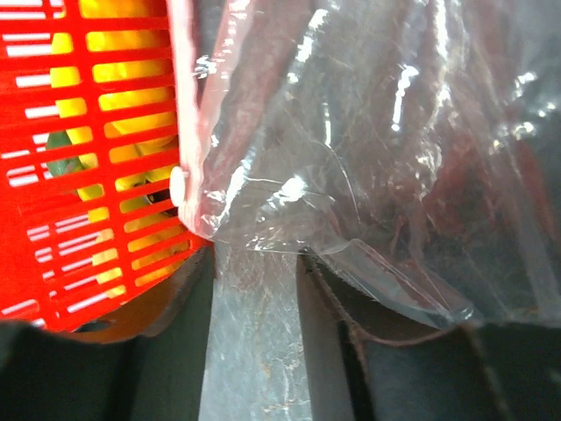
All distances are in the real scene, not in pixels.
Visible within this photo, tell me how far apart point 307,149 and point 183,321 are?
8.5 centimetres

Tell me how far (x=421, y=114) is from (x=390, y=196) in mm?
26

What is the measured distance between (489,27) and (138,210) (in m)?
0.20

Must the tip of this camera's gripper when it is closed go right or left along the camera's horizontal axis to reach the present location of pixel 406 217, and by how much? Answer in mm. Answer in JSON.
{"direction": "right", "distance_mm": 47}

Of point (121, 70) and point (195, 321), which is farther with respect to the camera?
point (121, 70)

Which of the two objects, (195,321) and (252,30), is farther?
(252,30)

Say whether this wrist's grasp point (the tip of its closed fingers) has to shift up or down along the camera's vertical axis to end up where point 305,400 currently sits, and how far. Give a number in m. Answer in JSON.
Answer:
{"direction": "down", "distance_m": 0.085}

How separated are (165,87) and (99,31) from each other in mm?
42

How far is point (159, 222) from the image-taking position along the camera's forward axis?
0.794 feet

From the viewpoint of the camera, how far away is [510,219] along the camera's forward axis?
8.6cm

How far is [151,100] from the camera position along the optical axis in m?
0.21

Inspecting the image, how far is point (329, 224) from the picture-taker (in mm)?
146

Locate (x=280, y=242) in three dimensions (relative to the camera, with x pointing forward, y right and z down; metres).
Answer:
(0.174, 0.000, 0.015)

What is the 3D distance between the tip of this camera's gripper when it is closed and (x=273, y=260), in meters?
0.05

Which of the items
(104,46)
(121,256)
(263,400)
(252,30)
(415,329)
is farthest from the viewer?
(263,400)

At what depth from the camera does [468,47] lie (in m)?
0.09

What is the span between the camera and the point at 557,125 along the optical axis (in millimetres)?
74

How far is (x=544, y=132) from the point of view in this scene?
0.251 ft

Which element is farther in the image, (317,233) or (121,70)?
(121,70)

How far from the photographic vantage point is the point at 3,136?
0.552 feet

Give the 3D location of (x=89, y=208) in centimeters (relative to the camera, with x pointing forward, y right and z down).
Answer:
(20.6, -10.7, -0.1)

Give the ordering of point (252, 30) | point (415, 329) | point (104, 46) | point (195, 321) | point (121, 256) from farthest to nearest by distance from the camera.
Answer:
1. point (121, 256)
2. point (104, 46)
3. point (252, 30)
4. point (195, 321)
5. point (415, 329)

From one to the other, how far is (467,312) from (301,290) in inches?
1.91

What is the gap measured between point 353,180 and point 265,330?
0.456 ft

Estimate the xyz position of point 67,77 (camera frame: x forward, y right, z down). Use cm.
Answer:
(17.6, -10.3, -6.4)

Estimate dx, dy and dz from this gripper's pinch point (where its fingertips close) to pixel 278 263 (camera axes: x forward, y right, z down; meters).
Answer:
(0.046, 0.009, 0.010)

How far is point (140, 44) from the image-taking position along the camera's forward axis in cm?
19.1
